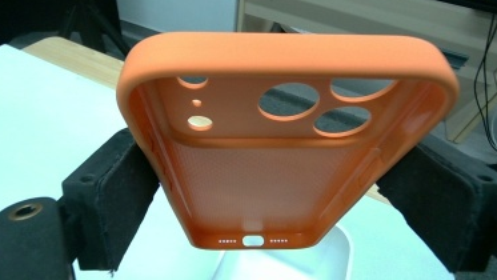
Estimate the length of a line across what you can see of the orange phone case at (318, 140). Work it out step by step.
Real size: about 7.0 cm
Edge pixels: (136, 140), (420, 140)
Apparent size = 420 - 136 = 284 px
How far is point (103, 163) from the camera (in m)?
0.07
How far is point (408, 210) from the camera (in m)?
0.08
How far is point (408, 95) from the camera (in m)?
0.07
